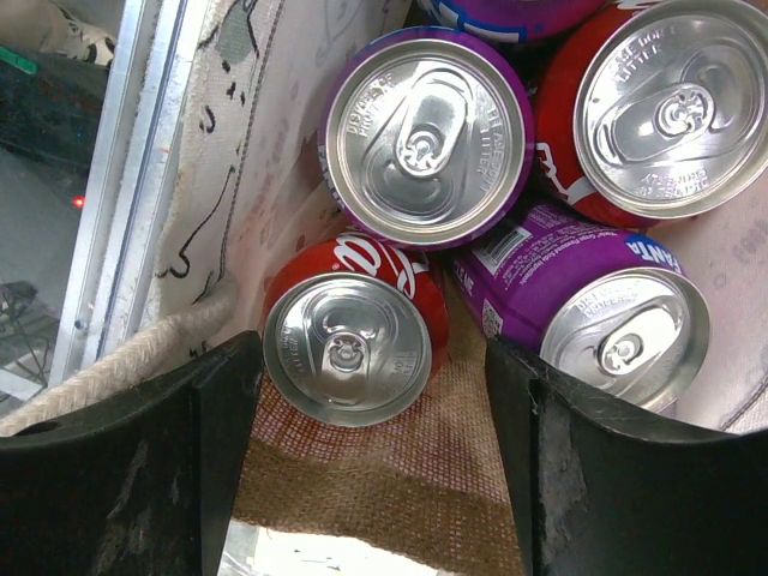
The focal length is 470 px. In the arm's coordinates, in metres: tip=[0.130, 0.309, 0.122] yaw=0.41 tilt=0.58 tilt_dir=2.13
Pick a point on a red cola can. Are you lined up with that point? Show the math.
Red cola can: at (351, 336)
Where the gripper would land: (383, 337)
Error right in the image ≈ -0.007 m
Error up in the image ≈ 0.007 m
Image right, in the arm's axes = (cos(yaw), sin(yaw)) = (cos(0.41), sin(0.41)) = (0.917, 0.399)
Image up, in the arm's axes = (-sin(yaw), cos(yaw)) = (-0.399, 0.917)
Move = error right × image right + error up × image up = -0.007 × (0.917, 0.399) + 0.007 × (-0.399, 0.917) = (-0.009, 0.004) m
New position = tip + move = (0.130, 0.309) + (-0.009, 0.004) = (0.121, 0.313) m
Distance to move = √((-0.009)² + 0.004²) = 0.010 m
Lined up (within 0.02 m)? 0.010 < 0.02, so yes
